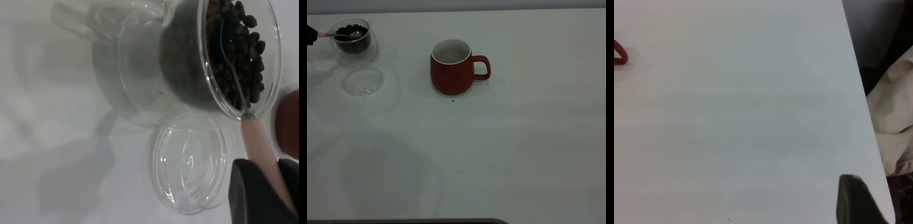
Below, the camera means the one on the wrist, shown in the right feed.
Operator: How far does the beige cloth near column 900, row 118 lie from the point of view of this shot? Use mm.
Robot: The depth is 802 mm.
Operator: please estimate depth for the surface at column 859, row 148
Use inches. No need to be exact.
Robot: About 20 in.
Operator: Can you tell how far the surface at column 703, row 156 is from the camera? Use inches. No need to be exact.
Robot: Around 19 in.
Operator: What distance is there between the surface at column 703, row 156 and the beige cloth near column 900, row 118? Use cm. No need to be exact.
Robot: Approximately 57 cm.
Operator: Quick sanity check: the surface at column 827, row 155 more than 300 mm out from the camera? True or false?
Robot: True.
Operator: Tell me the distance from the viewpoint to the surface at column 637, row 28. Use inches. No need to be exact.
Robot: 24 in, roughly.
